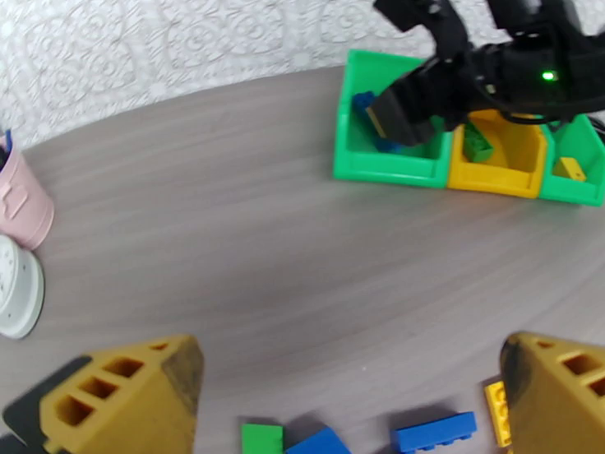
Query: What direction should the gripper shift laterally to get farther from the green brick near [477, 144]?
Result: left
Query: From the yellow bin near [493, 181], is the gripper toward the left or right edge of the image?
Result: left
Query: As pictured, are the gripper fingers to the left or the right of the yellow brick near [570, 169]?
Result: left
